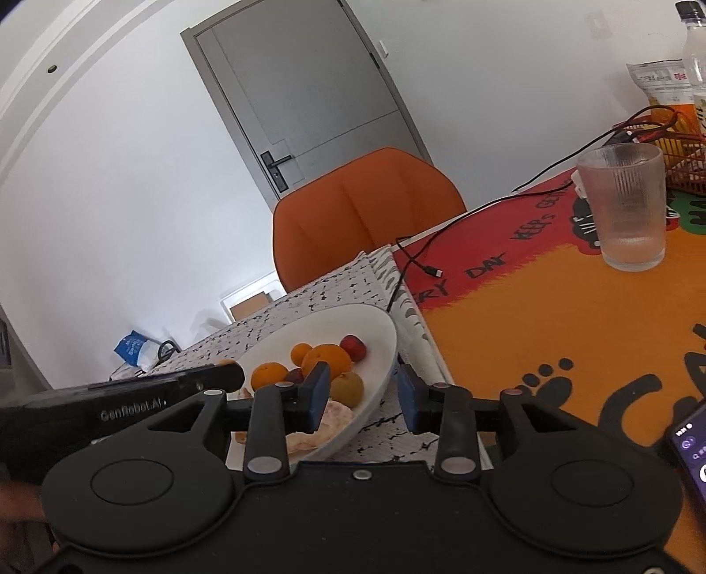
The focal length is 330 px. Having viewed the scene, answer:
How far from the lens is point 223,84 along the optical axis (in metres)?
1.37

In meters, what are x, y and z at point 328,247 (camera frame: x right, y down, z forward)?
(-0.083, -0.106, 0.776)

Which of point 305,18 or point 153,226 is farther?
point 153,226

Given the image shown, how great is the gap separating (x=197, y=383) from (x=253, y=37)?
1.87m

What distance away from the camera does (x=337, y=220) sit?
2.607ft

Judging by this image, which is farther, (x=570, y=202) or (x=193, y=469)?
(x=570, y=202)

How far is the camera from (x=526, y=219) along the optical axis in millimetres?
404

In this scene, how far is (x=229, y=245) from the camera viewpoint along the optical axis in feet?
5.55

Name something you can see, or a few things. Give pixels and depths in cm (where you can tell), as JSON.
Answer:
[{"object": "patterned cloth", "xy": [388, 424], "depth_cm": 21.5}, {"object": "yellowish-green fruit", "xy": [347, 389], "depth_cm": 23.1}, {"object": "ribbed glass", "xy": [626, 212]}, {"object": "phone", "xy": [690, 446]}]

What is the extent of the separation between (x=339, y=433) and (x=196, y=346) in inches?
19.70

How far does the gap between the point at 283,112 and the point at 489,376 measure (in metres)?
1.67

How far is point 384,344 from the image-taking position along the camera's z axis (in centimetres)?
25.4

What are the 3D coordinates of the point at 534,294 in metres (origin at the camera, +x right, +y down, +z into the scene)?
(0.154, 0.002, 0.269)

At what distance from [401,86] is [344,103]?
1.007 feet

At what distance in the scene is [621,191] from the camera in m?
0.19

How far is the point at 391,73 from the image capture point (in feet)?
4.69

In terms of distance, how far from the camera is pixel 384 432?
0.21 m
